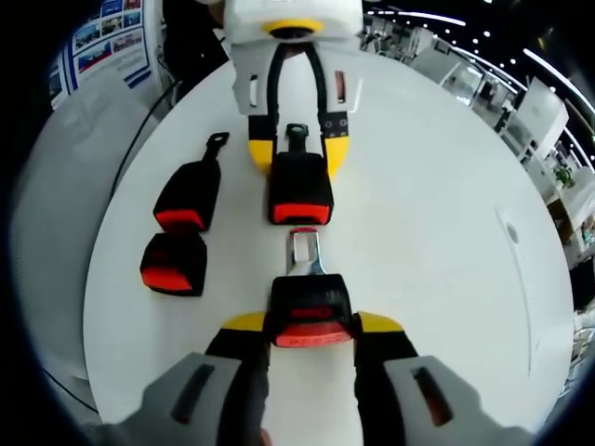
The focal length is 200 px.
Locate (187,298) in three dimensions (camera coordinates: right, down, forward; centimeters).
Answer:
(-8.9, 5.5, 12.5)

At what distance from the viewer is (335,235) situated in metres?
0.16

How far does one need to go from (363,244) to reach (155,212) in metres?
0.17

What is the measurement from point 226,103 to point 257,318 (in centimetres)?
35.4

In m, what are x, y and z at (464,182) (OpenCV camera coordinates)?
(0.252, -0.070, 0.226)

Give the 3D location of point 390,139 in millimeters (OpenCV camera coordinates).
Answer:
(130, -130, 252)

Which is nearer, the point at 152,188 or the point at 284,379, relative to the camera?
the point at 284,379

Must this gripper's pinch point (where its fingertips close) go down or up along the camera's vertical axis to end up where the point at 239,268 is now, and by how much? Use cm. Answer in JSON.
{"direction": "up", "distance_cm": 3.1}

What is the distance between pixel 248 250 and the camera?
150mm

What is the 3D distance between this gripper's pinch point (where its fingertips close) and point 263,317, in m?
0.04

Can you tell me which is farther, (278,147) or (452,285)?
(278,147)

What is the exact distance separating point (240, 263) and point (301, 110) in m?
0.26

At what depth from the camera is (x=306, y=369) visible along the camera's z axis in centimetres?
10.8

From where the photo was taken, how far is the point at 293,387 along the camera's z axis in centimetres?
10.0

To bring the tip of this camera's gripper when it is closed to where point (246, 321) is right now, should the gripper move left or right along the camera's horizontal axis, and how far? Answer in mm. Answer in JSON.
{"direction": "left", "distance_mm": 33}

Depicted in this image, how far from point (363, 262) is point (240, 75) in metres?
0.18

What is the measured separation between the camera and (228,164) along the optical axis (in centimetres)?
19.9

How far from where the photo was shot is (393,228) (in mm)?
171

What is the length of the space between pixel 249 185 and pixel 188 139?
145 millimetres

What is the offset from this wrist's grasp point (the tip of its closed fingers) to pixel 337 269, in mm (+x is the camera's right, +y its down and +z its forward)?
(22, -29, 22)

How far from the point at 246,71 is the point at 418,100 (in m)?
0.54

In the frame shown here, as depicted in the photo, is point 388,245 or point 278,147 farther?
point 278,147

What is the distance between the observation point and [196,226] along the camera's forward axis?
0.14m

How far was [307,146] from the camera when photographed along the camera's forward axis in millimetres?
223

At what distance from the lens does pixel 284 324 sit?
0.10 metres

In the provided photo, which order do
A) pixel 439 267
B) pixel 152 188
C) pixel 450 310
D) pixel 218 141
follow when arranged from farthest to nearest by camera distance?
pixel 218 141 > pixel 152 188 > pixel 439 267 > pixel 450 310

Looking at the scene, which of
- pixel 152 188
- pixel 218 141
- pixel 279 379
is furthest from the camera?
pixel 218 141
